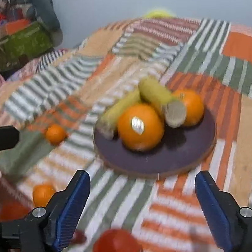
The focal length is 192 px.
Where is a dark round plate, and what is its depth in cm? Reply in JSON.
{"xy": [187, 151], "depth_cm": 26.7}
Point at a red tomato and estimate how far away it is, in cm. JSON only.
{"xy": [118, 250], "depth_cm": 14.4}
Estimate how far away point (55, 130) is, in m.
0.303
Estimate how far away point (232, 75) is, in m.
0.404
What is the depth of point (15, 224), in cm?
6.3
